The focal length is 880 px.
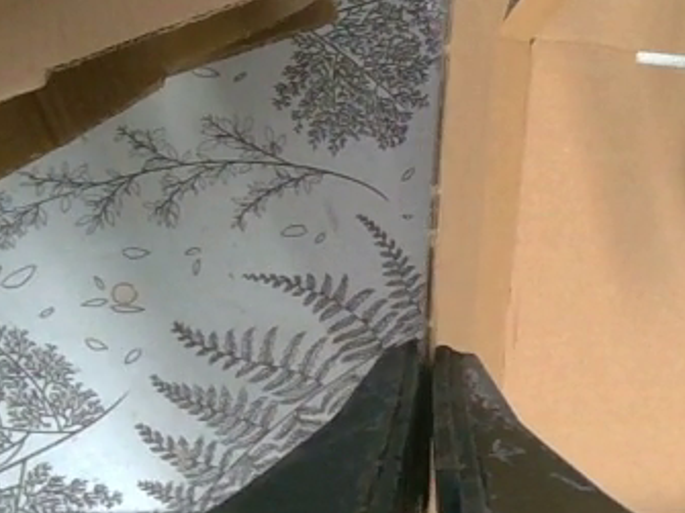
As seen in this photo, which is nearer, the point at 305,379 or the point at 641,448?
the point at 305,379

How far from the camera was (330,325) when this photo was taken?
1.022 ft

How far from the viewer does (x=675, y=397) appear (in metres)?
0.339

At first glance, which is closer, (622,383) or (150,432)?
(150,432)

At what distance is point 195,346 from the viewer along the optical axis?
1.001ft

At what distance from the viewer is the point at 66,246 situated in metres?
0.292

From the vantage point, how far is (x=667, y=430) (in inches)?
13.43

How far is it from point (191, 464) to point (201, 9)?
172mm

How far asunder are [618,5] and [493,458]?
0.249m

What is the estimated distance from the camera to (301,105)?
0.965 ft

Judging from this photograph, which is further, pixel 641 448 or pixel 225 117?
pixel 641 448

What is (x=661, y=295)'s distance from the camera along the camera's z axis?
0.328m

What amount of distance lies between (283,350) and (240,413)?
2.7cm

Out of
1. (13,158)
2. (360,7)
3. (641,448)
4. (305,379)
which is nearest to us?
(13,158)

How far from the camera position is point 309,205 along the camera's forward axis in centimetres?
30.2

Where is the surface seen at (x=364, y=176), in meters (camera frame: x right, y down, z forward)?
(0.008, -0.027, 0.302)

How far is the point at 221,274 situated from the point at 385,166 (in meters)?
0.066

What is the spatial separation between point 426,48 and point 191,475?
0.169 metres

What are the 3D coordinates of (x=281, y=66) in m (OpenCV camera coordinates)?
(-0.019, -0.062, 0.290)

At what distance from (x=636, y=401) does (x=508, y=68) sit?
0.466ft

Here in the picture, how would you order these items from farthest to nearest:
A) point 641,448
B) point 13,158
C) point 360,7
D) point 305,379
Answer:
point 641,448 → point 305,379 → point 360,7 → point 13,158

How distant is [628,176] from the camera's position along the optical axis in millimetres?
315

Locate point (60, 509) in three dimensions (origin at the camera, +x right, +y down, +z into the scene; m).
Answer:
(-0.095, 0.086, 0.309)
